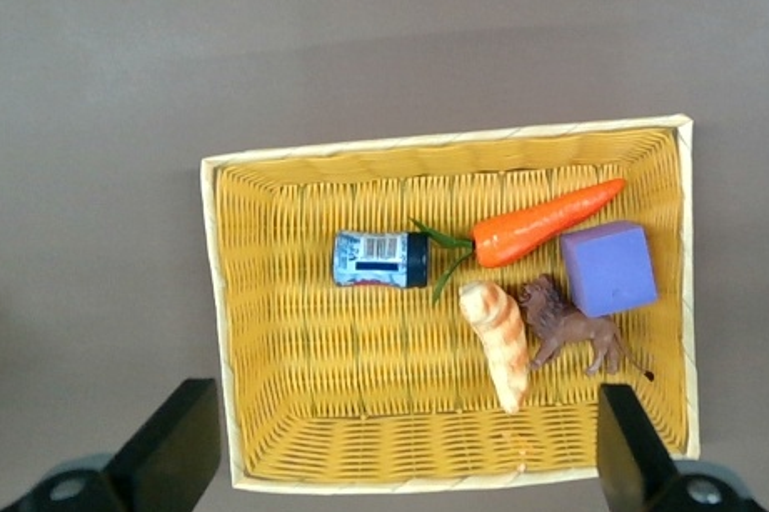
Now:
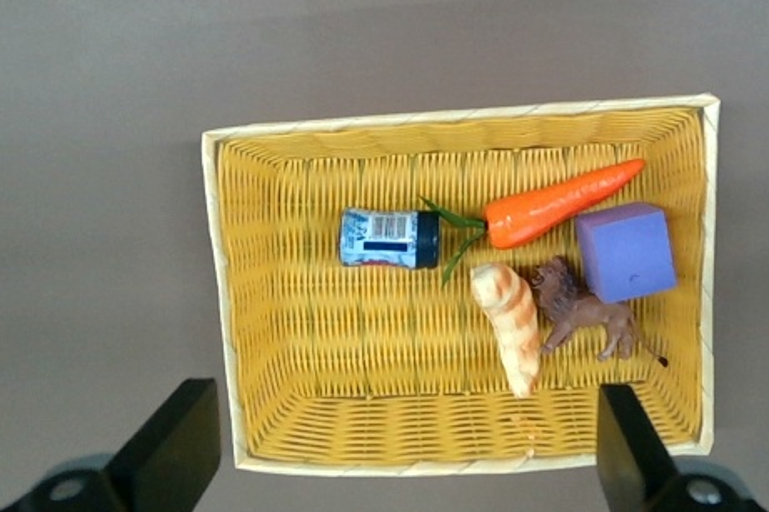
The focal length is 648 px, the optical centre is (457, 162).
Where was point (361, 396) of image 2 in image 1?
[355, 415]
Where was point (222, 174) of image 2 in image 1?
[220, 199]
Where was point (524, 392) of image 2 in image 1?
[514, 408]
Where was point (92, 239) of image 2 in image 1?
[94, 265]
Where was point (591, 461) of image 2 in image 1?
[581, 472]
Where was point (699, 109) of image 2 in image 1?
[673, 129]
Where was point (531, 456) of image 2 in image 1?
[522, 471]
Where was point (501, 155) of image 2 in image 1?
[487, 178]
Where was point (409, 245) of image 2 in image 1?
[399, 265]
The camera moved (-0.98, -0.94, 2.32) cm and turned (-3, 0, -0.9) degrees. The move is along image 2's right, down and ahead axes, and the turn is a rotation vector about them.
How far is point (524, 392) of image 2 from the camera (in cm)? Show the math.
Same point in image 1: (514, 408)
Lens distortion: small
Without the rotation = (514, 408) rotated by (3, 0, 0.9) degrees = (509, 371)
Shift in y = 371 - 392 = -21 px
Pixels from centre = 371 - 162 = 209 px
Depth = (focal length × move down - pixels from centre × move ahead) / shift = (648 × (-0.94) - 209 × 2.32) / (-21) = (-609.12 - 484.88) / (-21) = -1094 / (-21) = 52.1 cm
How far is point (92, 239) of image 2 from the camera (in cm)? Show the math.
Same point in image 1: (94, 265)
Lens distortion: small
Without the rotation = (94, 265) rotated by (3, 0, 0.9) degrees = (95, 225)
Shift in y = 225 - 239 = -14 px
Pixels from centre = 225 - 162 = 63 px
Depth = (focal length × move down - pixels from centre × move ahead) / shift = (648 × (-0.94) - 63 × 2.32) / (-14) = (-609.12 - 146.16) / (-14) = -755.28 / (-14) = 53.9 cm
